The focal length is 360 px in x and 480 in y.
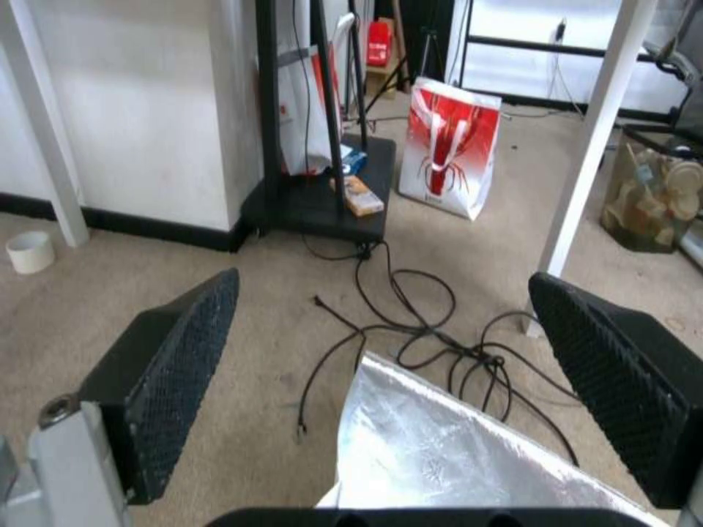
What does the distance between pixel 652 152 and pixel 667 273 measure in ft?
0.942

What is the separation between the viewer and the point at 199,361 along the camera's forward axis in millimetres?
91

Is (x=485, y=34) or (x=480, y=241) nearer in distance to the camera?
(x=480, y=241)

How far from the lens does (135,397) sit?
6.6cm

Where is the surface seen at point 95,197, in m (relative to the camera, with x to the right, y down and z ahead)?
(-0.730, -0.145, 1.002)

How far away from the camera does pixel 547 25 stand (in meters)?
2.401

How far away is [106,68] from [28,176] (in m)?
0.410

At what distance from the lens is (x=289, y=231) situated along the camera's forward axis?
3.609 feet

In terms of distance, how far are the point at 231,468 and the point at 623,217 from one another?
4.342 ft

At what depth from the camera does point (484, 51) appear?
2492 millimetres

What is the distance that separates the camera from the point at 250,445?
1.984 feet

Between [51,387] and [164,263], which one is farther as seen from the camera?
[164,263]

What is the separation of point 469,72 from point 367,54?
2.725ft

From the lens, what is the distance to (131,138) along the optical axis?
91.2cm

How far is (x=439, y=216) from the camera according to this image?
49.51 inches

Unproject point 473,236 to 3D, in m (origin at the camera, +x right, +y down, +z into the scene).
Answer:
(0.405, -0.072, 1.185)

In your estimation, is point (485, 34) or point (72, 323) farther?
point (485, 34)

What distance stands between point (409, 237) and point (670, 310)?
0.722 metres

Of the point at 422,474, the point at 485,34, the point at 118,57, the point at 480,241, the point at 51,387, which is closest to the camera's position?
the point at 422,474

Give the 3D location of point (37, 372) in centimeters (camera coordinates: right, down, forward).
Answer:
(-60.9, 15.6, 68.2)

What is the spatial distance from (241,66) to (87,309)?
58.1 cm

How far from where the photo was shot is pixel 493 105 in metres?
1.119

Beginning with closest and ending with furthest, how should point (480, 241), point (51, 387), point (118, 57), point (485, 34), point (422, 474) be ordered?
point (422, 474)
point (51, 387)
point (118, 57)
point (480, 241)
point (485, 34)
